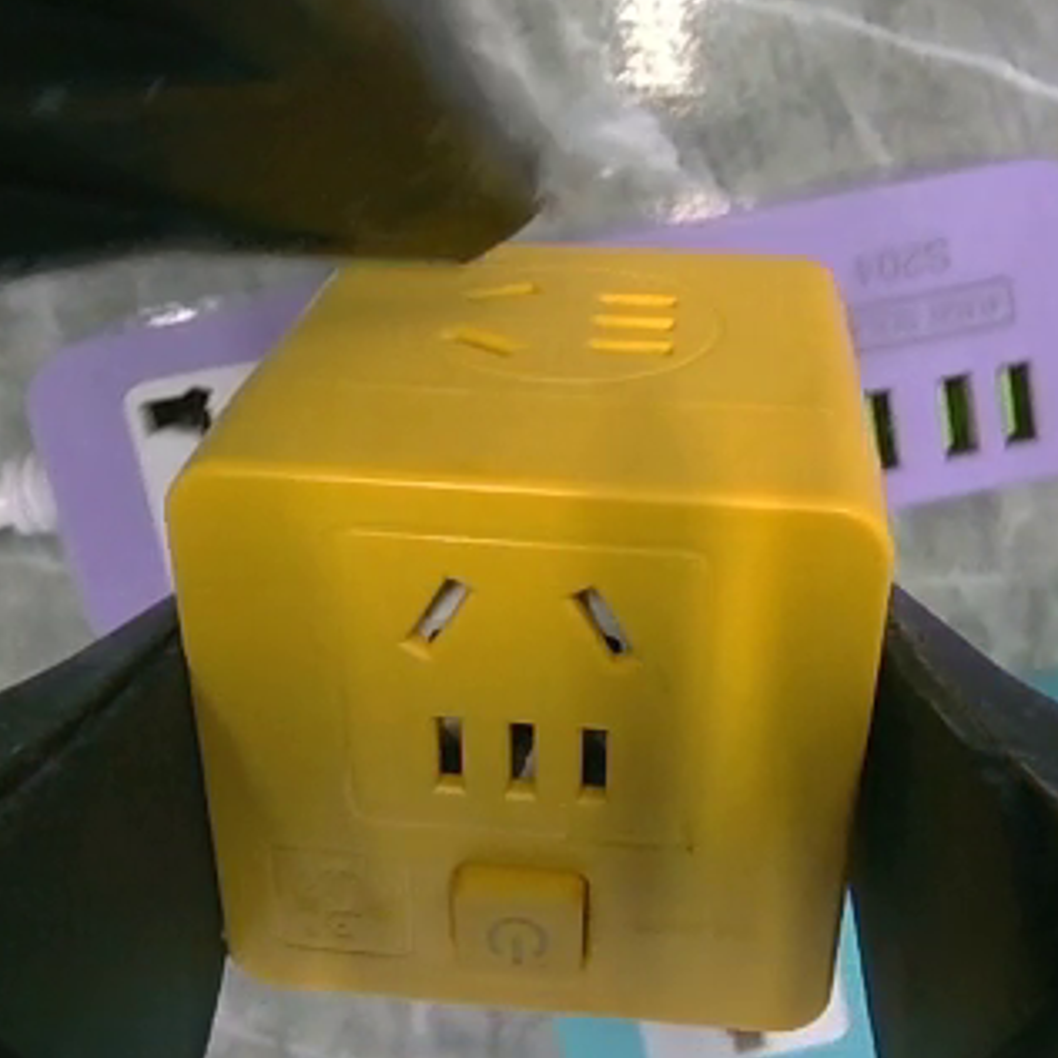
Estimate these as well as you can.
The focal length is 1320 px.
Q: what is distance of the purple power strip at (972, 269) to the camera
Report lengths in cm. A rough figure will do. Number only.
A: 19
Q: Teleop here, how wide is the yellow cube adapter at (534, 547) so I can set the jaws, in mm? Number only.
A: 57
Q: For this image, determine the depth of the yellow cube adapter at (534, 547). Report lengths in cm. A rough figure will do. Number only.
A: 10
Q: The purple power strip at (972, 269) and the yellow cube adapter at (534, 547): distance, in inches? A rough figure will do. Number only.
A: 4
